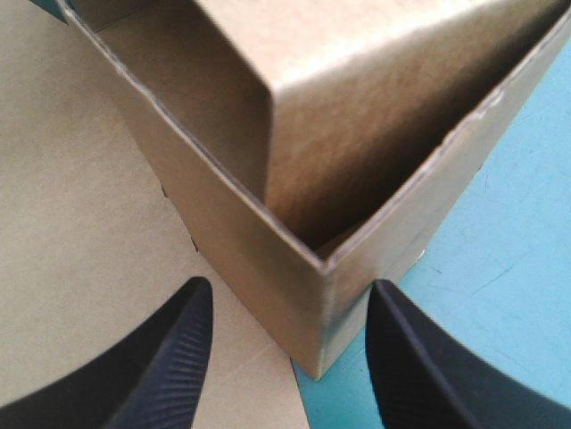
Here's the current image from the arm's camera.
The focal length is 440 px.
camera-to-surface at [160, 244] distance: 0.271 m
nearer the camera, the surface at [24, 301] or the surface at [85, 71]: The surface at [24, 301]
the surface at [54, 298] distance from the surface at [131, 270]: 0.047 m
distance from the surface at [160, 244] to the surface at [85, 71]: 0.156 m
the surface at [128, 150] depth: 0.302 m
